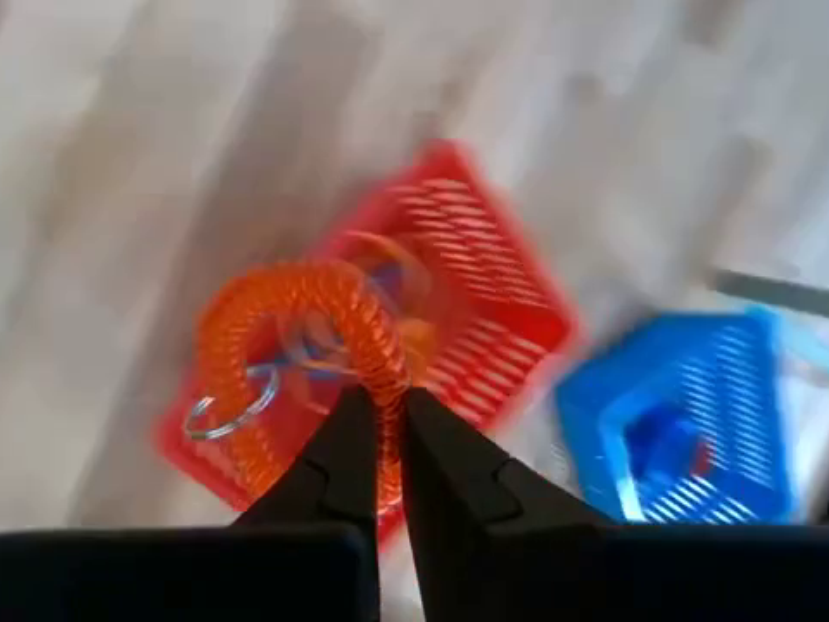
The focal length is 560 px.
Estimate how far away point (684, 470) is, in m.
0.346
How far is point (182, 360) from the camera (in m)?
0.243
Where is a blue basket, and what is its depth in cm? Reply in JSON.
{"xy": [707, 467], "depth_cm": 36.0}
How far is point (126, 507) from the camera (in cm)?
25.1
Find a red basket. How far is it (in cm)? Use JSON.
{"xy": [505, 320], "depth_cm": 26.2}
